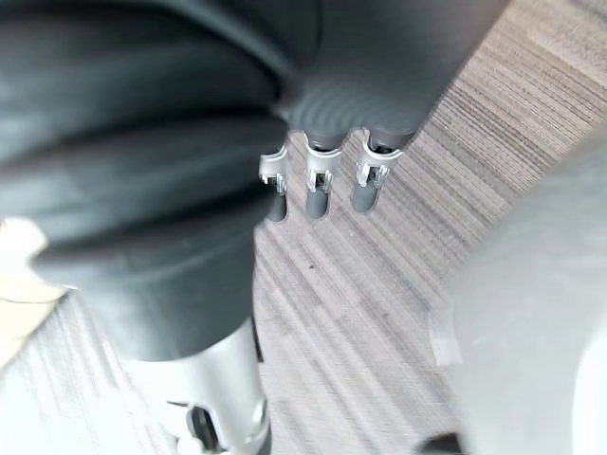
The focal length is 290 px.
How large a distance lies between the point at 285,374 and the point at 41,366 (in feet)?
3.068

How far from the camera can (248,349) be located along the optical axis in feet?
0.260

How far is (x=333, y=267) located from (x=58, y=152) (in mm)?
620

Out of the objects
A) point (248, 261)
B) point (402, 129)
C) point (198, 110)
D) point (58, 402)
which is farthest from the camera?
point (58, 402)

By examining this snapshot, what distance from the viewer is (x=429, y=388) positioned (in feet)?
1.734

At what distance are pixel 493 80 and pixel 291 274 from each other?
1.908 feet

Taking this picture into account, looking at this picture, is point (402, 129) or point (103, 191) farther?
point (402, 129)

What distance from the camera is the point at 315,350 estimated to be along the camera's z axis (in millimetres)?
639

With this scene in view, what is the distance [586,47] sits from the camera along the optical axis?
514mm

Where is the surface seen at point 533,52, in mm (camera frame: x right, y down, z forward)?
(459, -362, 550)

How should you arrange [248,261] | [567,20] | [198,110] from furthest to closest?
[567,20] → [248,261] → [198,110]

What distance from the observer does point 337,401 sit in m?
0.601

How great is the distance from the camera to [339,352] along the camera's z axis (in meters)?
0.612

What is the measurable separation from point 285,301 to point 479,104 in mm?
586

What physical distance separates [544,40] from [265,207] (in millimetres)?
777

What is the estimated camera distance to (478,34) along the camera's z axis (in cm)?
7.7

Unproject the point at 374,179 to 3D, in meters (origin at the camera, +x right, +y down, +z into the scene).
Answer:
(0.045, -0.035, 0.169)

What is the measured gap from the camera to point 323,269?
0.652 metres

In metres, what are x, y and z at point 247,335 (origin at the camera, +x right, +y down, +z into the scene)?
(-0.013, 0.026, 0.077)

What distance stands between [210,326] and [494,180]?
0.639 metres

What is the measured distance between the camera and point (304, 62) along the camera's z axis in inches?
2.10

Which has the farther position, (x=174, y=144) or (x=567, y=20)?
(x=567, y=20)

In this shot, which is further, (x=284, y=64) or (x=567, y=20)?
(x=567, y=20)
